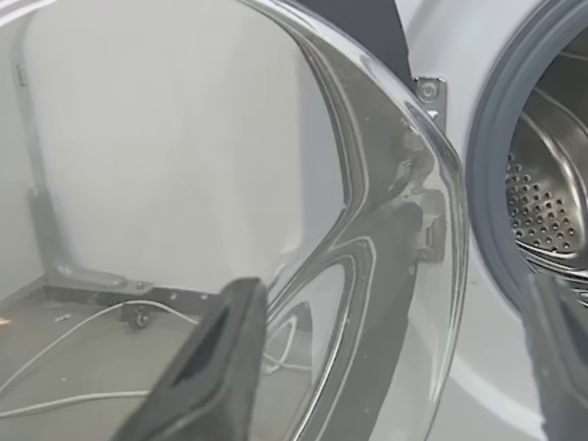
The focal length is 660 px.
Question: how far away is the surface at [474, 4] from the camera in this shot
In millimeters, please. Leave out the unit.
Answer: 455

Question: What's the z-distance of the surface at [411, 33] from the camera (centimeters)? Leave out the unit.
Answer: 46.8

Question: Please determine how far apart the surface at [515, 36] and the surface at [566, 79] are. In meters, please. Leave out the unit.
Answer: 0.378

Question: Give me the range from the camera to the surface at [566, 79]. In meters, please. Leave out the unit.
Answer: 0.784

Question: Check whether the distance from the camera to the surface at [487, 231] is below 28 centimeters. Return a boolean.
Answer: False

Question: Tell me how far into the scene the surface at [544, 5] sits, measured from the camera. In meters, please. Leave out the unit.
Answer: 0.443

